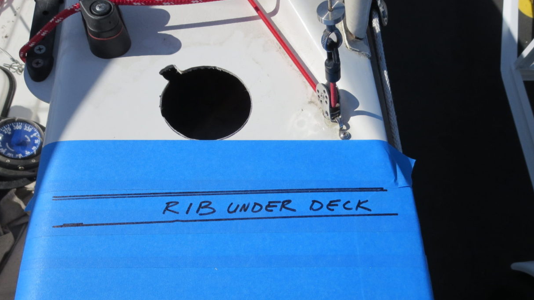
Query: The blue masking tape at 220,232 — depth? Measure in meters. Just the number.
Result: 0.669
Query: Report the point-to-point distance between the red rope at 173,3 and the blue masking tape at 220,232. Measure in meters. Just the number.
Result: 0.324
